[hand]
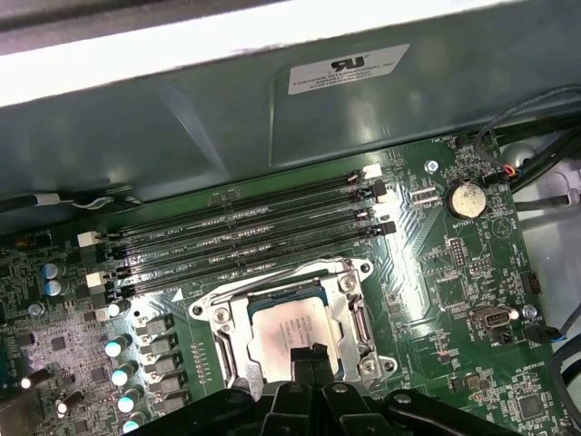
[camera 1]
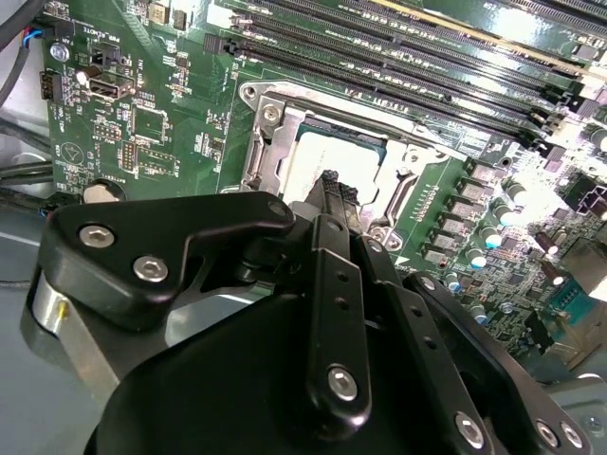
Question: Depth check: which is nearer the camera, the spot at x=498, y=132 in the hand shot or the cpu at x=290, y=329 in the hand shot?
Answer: the cpu at x=290, y=329 in the hand shot

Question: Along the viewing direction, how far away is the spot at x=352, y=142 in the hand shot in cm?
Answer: 18.0cm

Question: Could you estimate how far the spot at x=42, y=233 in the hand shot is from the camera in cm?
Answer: 19.1cm

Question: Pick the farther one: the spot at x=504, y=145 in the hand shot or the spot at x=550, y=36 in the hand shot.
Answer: the spot at x=504, y=145 in the hand shot

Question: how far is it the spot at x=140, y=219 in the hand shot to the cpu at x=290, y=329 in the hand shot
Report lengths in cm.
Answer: 9.9cm

